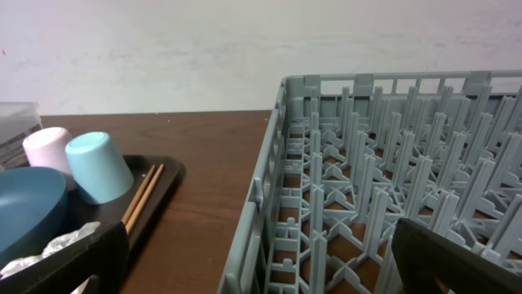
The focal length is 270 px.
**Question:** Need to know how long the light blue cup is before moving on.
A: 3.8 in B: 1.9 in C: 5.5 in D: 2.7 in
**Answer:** A

